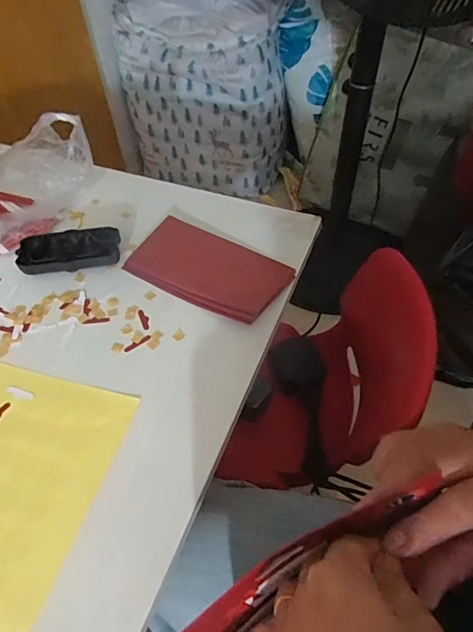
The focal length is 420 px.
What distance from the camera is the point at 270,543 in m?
0.399

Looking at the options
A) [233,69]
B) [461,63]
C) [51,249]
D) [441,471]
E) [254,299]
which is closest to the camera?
[441,471]

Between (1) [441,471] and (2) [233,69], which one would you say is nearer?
(1) [441,471]

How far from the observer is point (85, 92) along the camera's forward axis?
1.268 meters

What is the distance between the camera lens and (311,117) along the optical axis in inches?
49.70

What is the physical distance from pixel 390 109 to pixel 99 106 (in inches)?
33.69

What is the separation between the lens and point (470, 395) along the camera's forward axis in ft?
3.431

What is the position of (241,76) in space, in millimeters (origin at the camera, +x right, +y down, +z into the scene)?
(15, -673, 1179)

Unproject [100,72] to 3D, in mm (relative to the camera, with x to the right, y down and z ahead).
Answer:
(-401, -723, 1261)

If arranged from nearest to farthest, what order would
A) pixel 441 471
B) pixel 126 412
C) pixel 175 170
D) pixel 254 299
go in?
pixel 441 471
pixel 126 412
pixel 254 299
pixel 175 170

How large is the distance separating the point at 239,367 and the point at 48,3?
116.0 cm

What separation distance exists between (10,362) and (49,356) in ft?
0.121

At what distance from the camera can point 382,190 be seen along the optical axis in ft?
3.872

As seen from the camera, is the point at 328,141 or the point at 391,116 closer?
the point at 391,116

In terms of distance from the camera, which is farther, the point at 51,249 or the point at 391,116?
the point at 391,116

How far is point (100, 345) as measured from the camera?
0.434 m

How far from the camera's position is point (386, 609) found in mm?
167

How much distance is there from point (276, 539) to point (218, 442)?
0.115 metres

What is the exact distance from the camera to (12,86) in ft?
3.113

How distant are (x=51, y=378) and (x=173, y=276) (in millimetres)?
165

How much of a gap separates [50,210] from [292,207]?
3.237ft

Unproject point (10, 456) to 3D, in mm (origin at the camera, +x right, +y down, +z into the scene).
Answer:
(-191, 118, 366)

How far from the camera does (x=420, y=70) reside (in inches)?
37.96
